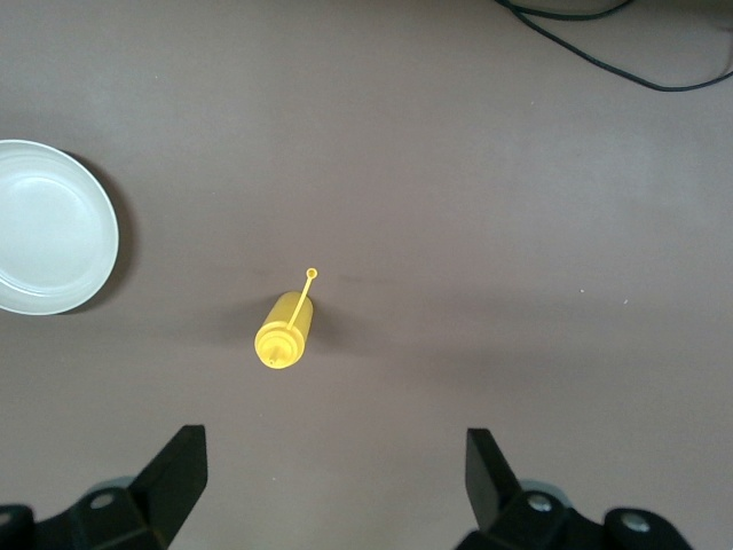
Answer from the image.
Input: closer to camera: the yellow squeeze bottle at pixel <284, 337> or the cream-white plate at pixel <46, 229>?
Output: The yellow squeeze bottle.
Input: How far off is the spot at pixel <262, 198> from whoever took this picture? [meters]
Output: Approximately 0.534 meters.
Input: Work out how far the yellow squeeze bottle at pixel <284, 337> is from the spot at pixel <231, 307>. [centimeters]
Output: Approximately 17.2 centimeters.
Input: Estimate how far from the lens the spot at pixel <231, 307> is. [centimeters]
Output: Approximately 55.8 centimeters.
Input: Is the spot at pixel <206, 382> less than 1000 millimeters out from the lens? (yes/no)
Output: Yes.
